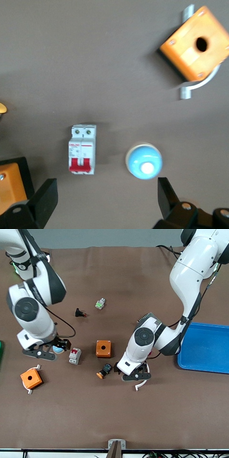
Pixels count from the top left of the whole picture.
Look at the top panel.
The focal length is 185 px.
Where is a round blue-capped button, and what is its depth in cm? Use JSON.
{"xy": [144, 160], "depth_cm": 30.5}
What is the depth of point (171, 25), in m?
0.315
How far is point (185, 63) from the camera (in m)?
0.264
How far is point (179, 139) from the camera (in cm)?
34.4
